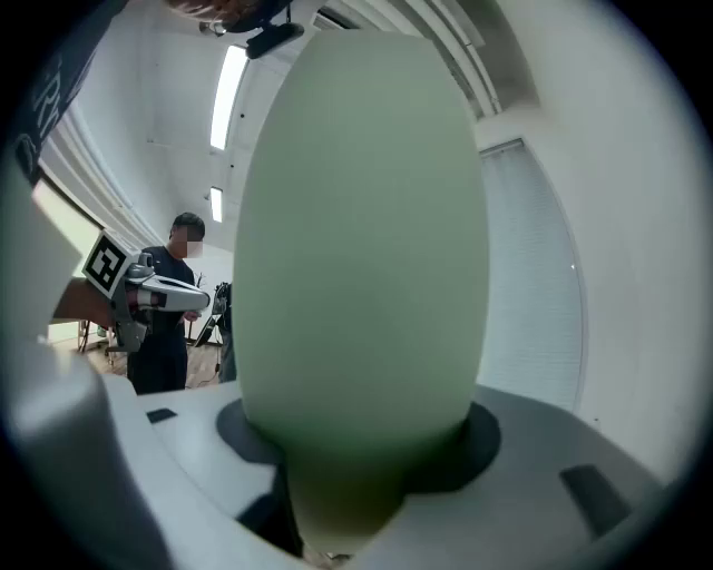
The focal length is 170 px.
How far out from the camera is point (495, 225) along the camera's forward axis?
0.73 metres

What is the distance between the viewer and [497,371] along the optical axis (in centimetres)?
57.4

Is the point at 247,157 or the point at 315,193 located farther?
the point at 247,157

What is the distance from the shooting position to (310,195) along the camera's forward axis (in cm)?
5.0

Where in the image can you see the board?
[362,245]

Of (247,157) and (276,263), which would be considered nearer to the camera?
(276,263)

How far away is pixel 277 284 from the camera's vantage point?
5.0 cm

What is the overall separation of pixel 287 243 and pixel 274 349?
0.114 feet

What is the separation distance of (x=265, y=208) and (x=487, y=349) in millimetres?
928

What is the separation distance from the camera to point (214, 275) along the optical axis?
3.38m

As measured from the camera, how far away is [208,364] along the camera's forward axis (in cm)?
236.4

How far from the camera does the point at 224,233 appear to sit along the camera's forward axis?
3513mm

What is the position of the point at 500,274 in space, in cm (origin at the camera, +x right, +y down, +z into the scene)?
(69.6, -4.8, 67.2)

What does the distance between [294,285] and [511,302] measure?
91.7cm

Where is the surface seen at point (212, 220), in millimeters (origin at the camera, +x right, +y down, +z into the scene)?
(-3644, -1594, 3305)

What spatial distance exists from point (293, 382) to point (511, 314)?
90.7 cm

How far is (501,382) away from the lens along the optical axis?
0.54 m
